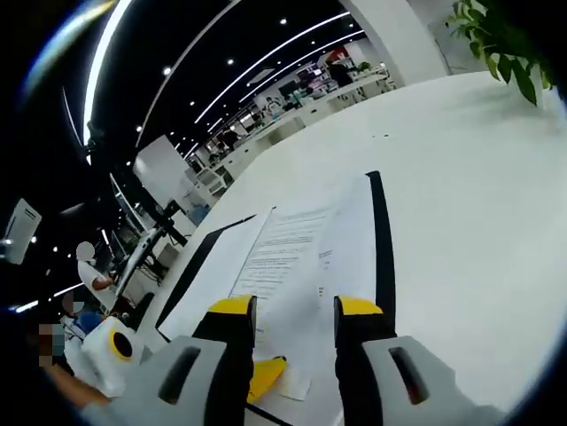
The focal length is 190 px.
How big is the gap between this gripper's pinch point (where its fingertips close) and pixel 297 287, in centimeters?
5.4

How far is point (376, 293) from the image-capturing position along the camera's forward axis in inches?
5.24

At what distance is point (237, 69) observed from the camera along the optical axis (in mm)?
3763

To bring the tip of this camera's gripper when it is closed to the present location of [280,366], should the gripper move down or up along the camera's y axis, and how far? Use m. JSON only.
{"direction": "down", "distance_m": 0.052}

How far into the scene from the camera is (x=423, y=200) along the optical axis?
17.0 centimetres

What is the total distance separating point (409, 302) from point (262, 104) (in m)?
6.519

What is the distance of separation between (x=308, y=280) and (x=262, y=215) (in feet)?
0.697

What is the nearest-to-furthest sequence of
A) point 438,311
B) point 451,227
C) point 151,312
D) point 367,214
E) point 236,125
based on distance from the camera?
point 438,311 < point 451,227 < point 367,214 < point 151,312 < point 236,125

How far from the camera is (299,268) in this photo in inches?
7.78

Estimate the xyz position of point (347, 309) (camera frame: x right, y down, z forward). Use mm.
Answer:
(30, 48, 88)

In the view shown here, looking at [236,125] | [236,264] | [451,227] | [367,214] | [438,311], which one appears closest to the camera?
[438,311]

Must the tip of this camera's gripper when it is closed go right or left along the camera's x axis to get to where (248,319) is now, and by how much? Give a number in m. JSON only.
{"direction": "left", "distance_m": 0.024}

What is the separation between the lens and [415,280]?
0.121 metres

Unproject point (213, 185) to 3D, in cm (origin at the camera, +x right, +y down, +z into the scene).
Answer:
(-141.3, -58.2, 316.6)

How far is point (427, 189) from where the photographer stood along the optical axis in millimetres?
175

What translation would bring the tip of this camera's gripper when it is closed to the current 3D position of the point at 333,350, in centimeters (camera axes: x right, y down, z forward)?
(2.7, 3.4, -1.6)

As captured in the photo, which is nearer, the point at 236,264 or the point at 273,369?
the point at 273,369

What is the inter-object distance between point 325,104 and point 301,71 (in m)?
3.119

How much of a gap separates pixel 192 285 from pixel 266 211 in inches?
8.79

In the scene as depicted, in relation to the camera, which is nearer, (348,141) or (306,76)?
(348,141)

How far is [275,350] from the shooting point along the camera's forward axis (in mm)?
133

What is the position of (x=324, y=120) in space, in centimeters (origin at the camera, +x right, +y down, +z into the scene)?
(16.8, -48.5, 83.2)

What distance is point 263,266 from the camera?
0.238m

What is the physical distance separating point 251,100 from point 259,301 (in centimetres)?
655.9

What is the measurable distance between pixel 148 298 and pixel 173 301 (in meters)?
1.506

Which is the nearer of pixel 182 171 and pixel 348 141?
pixel 348 141

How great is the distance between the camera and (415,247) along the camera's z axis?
14.1 centimetres
